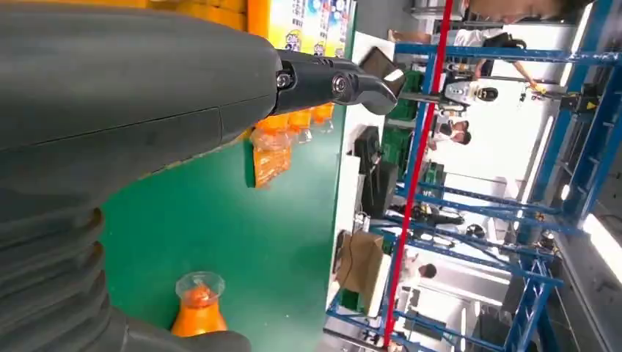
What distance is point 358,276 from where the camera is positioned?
1.150 metres

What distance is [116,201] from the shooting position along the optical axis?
12.54 inches

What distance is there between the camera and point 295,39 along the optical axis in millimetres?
451

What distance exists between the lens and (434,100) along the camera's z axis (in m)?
2.095

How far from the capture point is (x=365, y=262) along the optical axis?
1141 millimetres

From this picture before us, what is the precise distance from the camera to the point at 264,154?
1.791ft

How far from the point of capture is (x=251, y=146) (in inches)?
20.31
